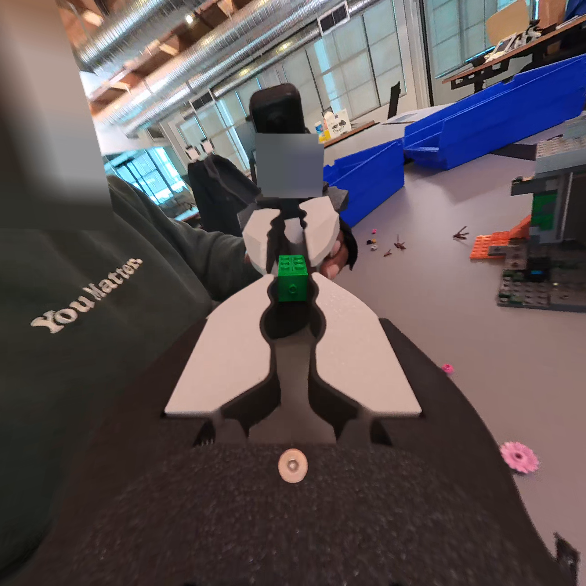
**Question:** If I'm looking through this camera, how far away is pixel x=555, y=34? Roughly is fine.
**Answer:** approx. 208 centimetres

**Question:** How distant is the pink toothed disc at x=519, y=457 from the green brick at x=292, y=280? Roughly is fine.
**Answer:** approx. 16 centimetres

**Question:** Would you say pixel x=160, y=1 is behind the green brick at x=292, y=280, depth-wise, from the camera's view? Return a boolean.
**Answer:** true

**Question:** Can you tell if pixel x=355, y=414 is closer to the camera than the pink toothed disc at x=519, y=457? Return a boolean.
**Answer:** true

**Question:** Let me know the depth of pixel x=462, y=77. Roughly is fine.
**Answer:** approx. 262 centimetres

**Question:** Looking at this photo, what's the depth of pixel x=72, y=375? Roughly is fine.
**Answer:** approx. 19 centimetres

